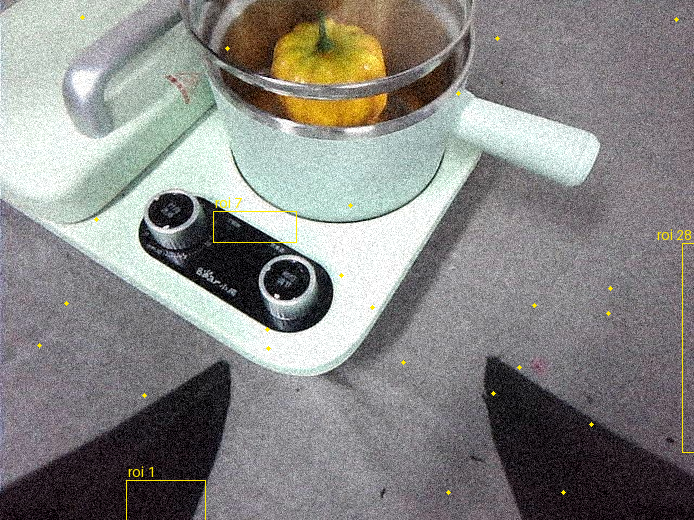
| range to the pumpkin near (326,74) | 314 mm |
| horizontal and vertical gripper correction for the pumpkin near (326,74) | left by 19 mm / up by 68 mm |
